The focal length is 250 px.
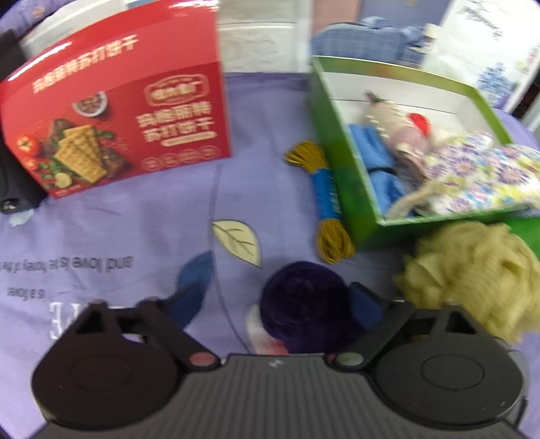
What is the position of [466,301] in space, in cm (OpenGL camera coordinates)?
(11.0, -4.4, -11.0)

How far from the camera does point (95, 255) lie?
7.45 inches

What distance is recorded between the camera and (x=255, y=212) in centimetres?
22.3

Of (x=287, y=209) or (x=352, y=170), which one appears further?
(x=287, y=209)

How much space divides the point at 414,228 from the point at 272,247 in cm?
11.5

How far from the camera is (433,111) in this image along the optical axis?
12.39 inches

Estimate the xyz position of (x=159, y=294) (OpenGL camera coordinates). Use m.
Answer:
(-0.096, -0.057, -0.182)

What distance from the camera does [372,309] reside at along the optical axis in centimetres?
10.2

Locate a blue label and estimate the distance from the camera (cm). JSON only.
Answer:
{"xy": [324, 199], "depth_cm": 22.4}

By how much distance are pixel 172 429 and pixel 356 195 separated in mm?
184

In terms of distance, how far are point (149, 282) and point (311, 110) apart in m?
0.249

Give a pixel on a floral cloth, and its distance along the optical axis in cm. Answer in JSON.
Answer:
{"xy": [479, 176], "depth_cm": 18.9}

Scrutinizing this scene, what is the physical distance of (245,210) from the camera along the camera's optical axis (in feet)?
0.731

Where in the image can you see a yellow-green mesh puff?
[473, 274]

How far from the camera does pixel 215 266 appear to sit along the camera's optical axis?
7.80 inches

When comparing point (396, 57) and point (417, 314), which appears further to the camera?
point (396, 57)

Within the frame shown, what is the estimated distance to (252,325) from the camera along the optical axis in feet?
0.591

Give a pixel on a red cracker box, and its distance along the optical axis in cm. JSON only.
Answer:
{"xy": [115, 111], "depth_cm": 15.8}

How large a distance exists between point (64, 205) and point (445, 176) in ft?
1.375

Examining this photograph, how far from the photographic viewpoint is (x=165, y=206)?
0.715 feet

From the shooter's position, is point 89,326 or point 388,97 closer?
point 89,326

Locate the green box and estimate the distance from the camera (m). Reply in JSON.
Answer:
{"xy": [341, 169], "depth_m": 0.210}

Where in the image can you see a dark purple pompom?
(305,304)
